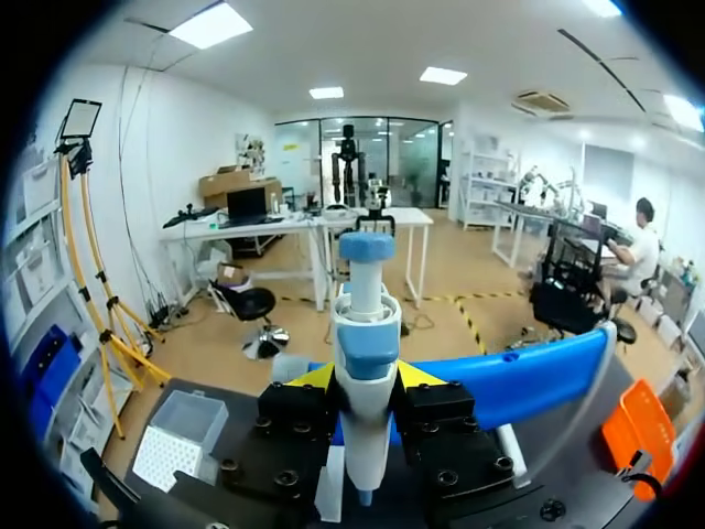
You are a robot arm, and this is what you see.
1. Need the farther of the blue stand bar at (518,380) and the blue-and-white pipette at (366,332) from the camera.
the blue stand bar
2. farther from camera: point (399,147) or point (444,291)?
point (399,147)
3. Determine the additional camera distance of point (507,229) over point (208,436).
approx. 3.827 m
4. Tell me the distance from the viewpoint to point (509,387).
approx. 0.125 m
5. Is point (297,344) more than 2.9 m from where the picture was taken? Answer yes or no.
no
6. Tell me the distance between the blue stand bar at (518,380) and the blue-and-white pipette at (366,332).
approx. 0.128 m
